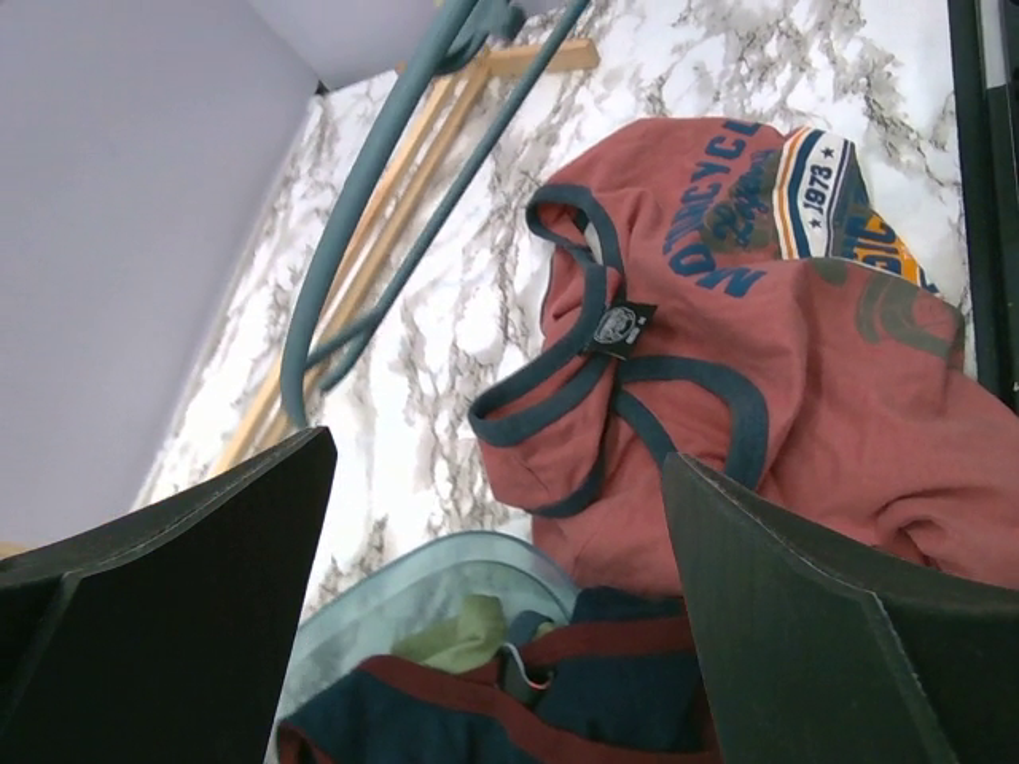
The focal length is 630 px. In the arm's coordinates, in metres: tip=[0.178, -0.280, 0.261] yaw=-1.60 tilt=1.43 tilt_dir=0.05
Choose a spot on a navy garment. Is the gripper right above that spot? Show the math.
Navy garment: pixel (616, 701)
Where the gripper would land: (729, 628)
Offset right in the image ≈ -0.033 m
Offset up in the image ≈ -0.039 m
Image right, in the arm's axes = (cos(yaw), sin(yaw)) = (cos(-1.60), sin(-1.60)) = (-0.029, -1.000)
Image up, in the arm's axes = (-sin(yaw), cos(yaw)) = (1.000, -0.029)
Move = offset right * image right + offset up * image up = -0.033 * (-0.029, -1.000) + (-0.039) * (1.000, -0.029) = (-0.038, 0.034) m
Target = tip + move = (0.178, -0.280) + (-0.038, 0.034) = (0.140, -0.246) m
Length of the move = sqrt((-0.038)^2 + 0.034^2) = 0.051 m
Lined up (within 0.02 m)? 0.051 >= 0.02, so no
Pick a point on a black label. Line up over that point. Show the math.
Black label: pixel (624, 319)
Where the gripper would land: (729, 628)
Offset right in the image ≈ -0.012 m
Offset up in the image ≈ 0.155 m
Image right, in the arm's axes = (cos(yaw), sin(yaw)) = (cos(-1.60), sin(-1.60)) = (-0.029, -1.000)
Image up, in the arm's axes = (-sin(yaw), cos(yaw)) = (1.000, -0.029)
Move = offset right * image right + offset up * image up = -0.012 * (-0.029, -1.000) + 0.155 * (1.000, -0.029) = (0.155, 0.008) m
Target = tip + move = (0.178, -0.280) + (0.155, 0.008) = (0.333, -0.272) m
Length of the move = sqrt(0.155^2 + 0.008^2) = 0.155 m
Lined up to begin with (within 0.02 m)? 0.155 >= 0.02, so no
